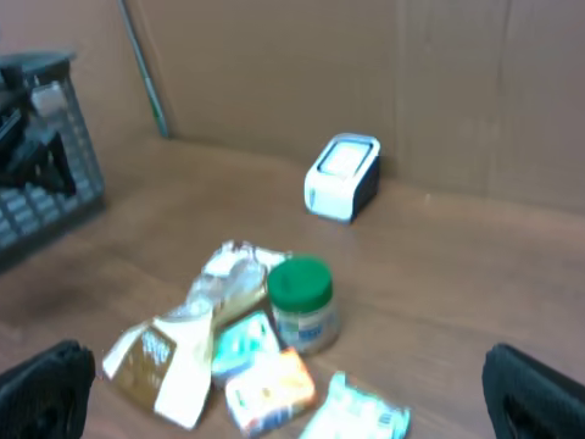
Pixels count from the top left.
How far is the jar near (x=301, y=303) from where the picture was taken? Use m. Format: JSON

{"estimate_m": 0.378}

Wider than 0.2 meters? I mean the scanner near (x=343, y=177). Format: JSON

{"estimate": false}

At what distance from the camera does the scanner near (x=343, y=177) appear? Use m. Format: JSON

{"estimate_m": 0.597}

